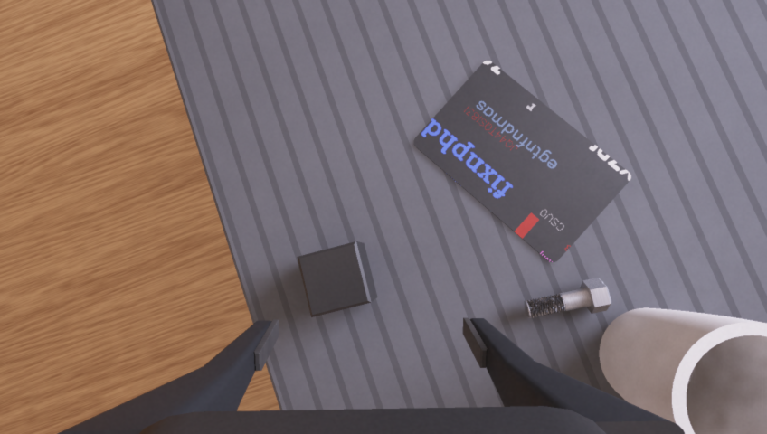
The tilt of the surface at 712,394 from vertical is 4 degrees.
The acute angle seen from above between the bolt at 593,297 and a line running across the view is 12 degrees.
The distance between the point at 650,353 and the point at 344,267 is 11 centimetres.
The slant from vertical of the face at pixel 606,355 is 4 degrees.
